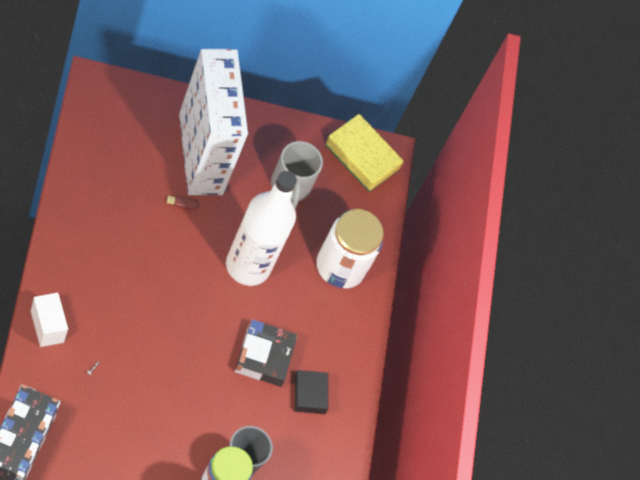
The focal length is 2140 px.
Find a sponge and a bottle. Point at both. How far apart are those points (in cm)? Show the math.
Sponge: pixel (364, 153), depth ≈ 363.5 cm
Bottle: pixel (263, 232), depth ≈ 334.7 cm
Difference in the image plane ≈ 21.3 cm
Depth difference = 363.5 − 334.7 = 28.8 cm
Straight-line distance = √(difference in the image plane² + depth difference²) = √(21.3² + 28.8²) = 35.8 cm
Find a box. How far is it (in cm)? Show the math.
Position in the image: (266, 353)
Opposite edges: (258, 378), (275, 327)
Size in pixels = √((275 − 258)² + (378 − 327)²) = 54 px
Actual size ≈ 9.1 cm
Depth = focal length × actual size / size in pixels = 2140 × 9.1 / 54 = 360.6 cm
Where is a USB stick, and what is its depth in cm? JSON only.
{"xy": [182, 202], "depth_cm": 354.0}
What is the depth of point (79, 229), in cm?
348.6
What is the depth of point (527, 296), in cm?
471.5
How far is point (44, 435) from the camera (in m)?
3.252
